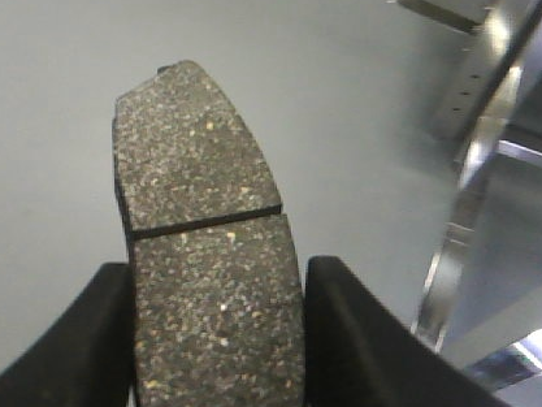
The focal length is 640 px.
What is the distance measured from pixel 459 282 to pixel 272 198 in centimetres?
110.1

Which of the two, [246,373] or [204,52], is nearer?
[246,373]

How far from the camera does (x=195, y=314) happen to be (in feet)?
0.478

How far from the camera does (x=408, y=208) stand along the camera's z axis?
1267mm

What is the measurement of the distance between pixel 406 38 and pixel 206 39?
1.513 feet

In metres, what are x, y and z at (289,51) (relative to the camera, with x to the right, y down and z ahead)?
(0.041, -0.338, 1.419)

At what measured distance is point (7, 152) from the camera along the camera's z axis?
1181mm

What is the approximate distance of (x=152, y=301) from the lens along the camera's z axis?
145 millimetres

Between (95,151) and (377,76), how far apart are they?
634 mm

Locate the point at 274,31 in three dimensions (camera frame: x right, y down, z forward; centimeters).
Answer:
(1.0, -38.8, 143.7)

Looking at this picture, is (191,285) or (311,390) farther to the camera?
(191,285)

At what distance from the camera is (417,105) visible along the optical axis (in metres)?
1.389

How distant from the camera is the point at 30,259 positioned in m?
1.097

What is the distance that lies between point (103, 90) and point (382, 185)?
1.948 ft

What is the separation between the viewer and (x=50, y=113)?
1240 mm

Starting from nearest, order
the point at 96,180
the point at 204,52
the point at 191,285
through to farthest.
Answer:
the point at 191,285, the point at 96,180, the point at 204,52

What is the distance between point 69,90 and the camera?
1.274 meters

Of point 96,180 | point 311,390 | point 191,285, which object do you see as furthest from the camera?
point 96,180

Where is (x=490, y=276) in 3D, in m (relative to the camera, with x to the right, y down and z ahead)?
(0.393, 0.128, 1.224)

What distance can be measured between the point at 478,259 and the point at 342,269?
117.7 cm

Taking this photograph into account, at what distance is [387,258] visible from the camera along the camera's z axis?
3.977 feet

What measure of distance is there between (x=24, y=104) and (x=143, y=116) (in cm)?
117.8

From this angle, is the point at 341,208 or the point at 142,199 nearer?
the point at 142,199
